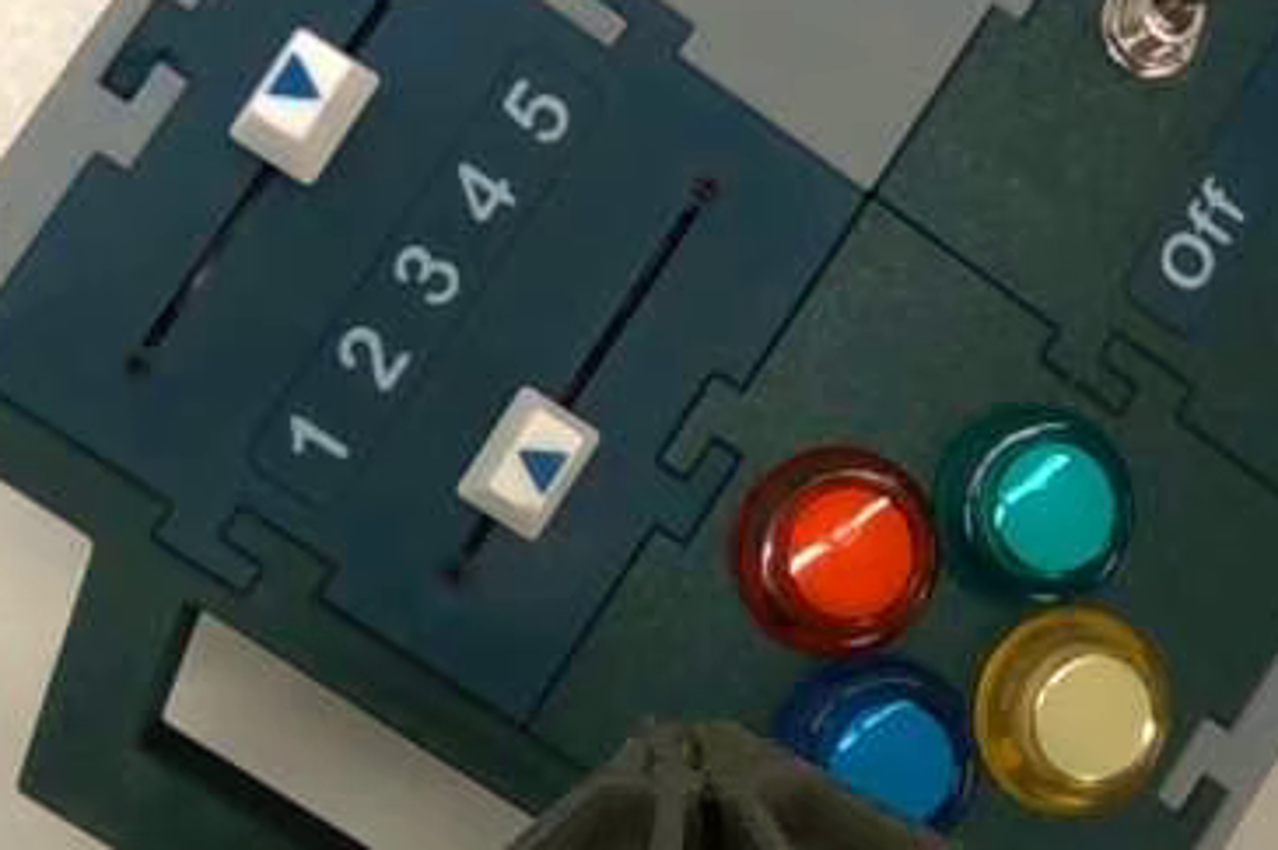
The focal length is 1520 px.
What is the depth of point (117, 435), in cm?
21.6
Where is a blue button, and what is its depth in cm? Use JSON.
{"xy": [877, 746], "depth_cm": 22.7}
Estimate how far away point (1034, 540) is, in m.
0.23
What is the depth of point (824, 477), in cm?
22.7
